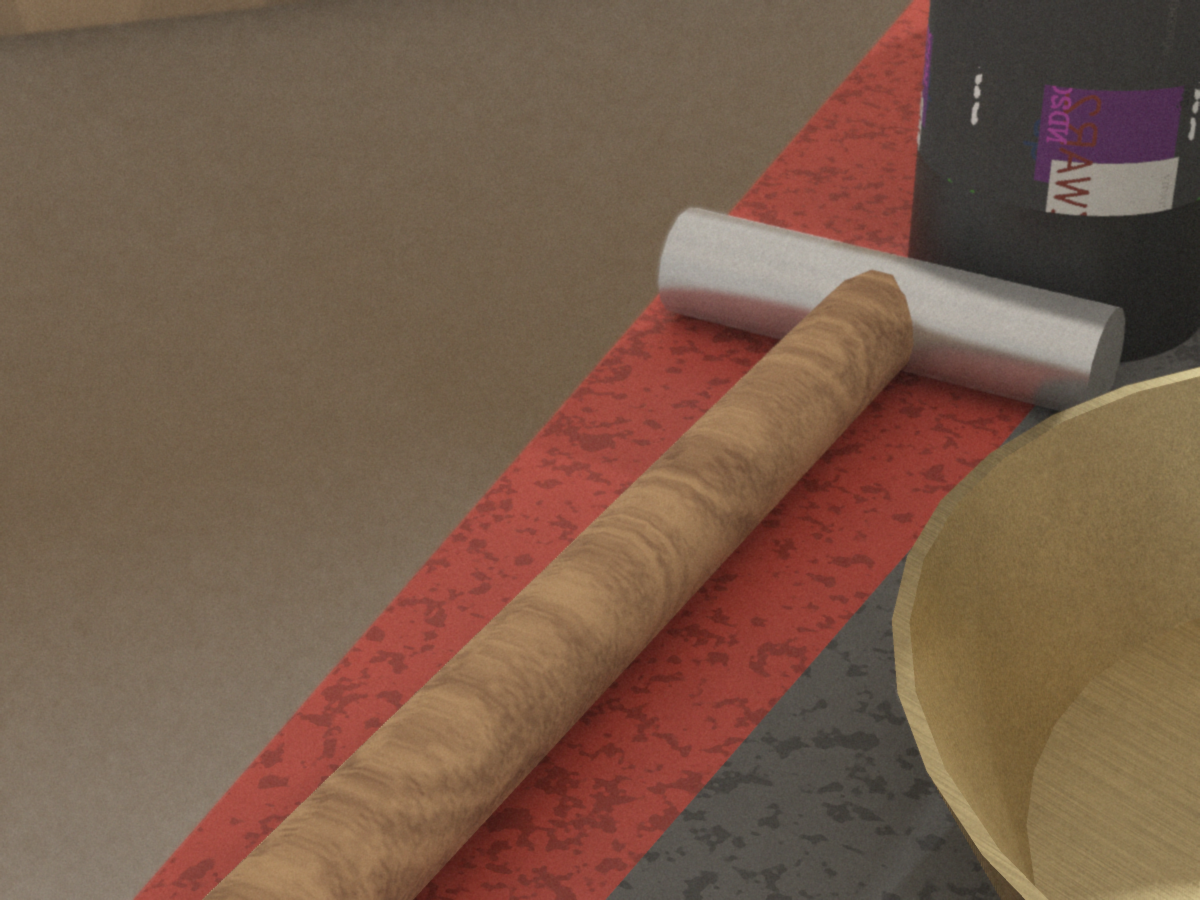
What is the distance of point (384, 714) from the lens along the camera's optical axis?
18.26 inches

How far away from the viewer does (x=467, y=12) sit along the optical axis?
11.518ft

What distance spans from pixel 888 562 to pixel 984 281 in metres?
0.089

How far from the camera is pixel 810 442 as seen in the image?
523 mm

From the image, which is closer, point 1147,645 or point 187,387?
point 1147,645

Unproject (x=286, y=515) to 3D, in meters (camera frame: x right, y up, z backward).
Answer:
(-0.300, -0.063, -2.314)

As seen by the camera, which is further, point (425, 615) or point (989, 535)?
point (425, 615)

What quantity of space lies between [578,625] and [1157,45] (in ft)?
0.676

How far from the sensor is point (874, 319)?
557 millimetres

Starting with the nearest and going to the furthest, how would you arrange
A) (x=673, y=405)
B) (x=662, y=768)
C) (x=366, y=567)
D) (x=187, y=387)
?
(x=662, y=768) < (x=673, y=405) < (x=366, y=567) < (x=187, y=387)

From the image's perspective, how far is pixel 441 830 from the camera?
40.7 cm

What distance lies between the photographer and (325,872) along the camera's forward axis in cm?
38.6

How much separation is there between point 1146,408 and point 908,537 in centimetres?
6.3

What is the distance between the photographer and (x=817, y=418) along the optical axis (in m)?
0.526

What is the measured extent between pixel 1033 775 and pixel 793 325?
0.559 ft

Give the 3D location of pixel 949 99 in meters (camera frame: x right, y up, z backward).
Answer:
(0.083, 0.084, -0.577)

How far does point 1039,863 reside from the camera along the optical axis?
42.2 centimetres
